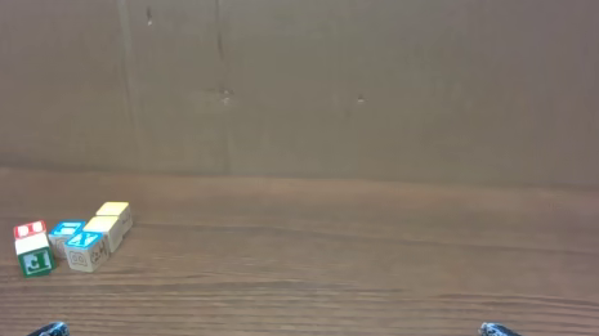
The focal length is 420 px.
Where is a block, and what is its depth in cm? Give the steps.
Pixel: (85, 247)
Opposite edges: (80, 232), (91, 270)
Size in the image = √((91 - 80)² + (270 - 232)²) = 40 px
Real size ≈ 4.2 cm
Depth = focal length · real size / size in the image = 420 · 4.2 / 40 = 44.1 cm
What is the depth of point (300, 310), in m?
0.37
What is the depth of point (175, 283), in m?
0.41
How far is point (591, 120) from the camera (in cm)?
54.3
